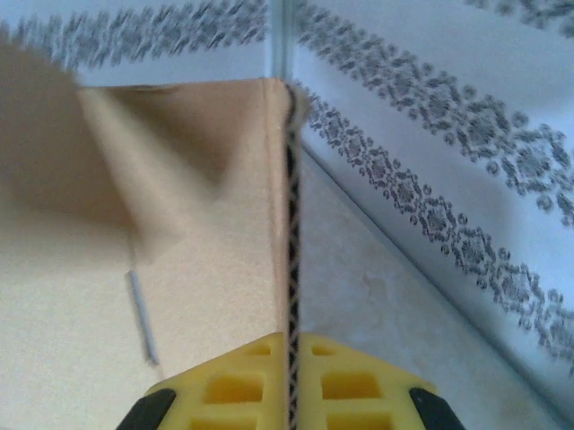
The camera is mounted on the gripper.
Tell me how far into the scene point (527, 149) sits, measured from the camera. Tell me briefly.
325 millimetres from the camera.

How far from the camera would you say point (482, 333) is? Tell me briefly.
428 millimetres.

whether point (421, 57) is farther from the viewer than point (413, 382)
yes

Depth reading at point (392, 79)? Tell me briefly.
I'd estimate 444 millimetres.

